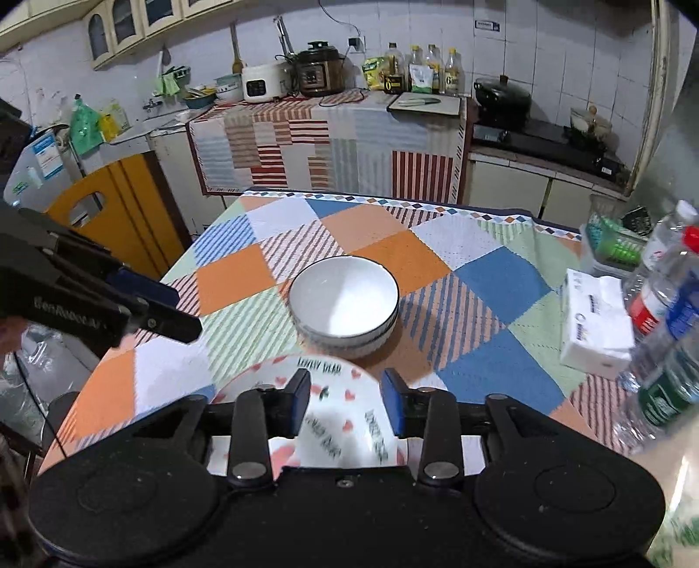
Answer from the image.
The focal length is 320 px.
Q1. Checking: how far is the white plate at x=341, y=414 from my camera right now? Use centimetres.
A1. Around 30.8 cm

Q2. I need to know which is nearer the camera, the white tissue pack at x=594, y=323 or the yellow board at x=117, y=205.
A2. The white tissue pack

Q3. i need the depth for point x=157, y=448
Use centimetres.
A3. Around 5.8 cm

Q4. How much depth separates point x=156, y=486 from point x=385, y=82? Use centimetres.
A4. Around 118.6 cm

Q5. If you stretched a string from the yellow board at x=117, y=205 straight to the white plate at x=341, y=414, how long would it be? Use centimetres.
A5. Around 64.1 cm

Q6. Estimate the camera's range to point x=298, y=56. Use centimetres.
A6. Around 118.4 cm

